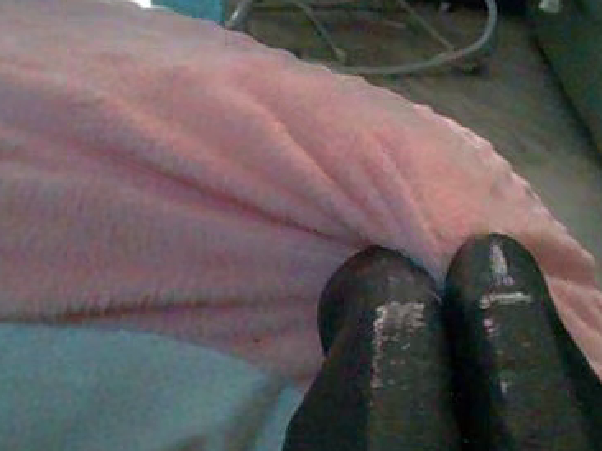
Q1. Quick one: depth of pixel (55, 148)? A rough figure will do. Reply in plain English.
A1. From the viewpoint of this photo, pixel (55, 148) is 111 millimetres away.

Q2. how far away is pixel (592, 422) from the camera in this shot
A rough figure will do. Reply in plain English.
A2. From where the picture was taken, pixel (592, 422) is about 60 millimetres away.

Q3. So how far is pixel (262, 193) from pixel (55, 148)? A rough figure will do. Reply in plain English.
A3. As the crow flies, pixel (262, 193) to pixel (55, 148) is 34 millimetres.

